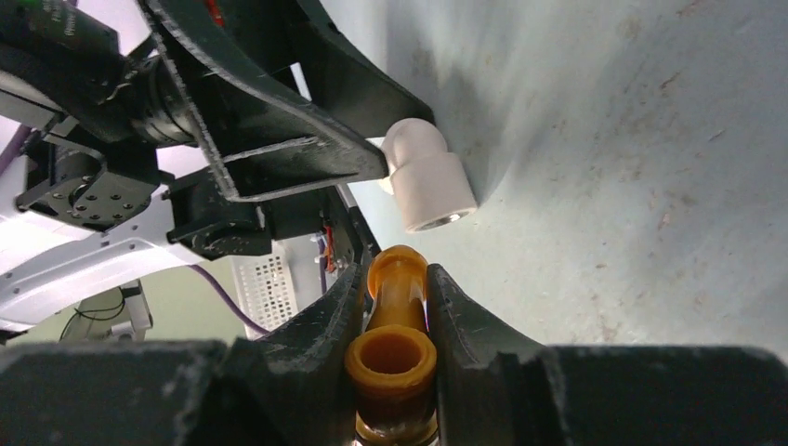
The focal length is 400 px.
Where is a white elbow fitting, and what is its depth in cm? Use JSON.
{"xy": [430, 188], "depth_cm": 19.2}
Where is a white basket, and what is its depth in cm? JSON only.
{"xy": [264, 281], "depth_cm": 79.1}
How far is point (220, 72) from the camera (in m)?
0.167
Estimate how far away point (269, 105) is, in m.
0.182
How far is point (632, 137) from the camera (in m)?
0.121
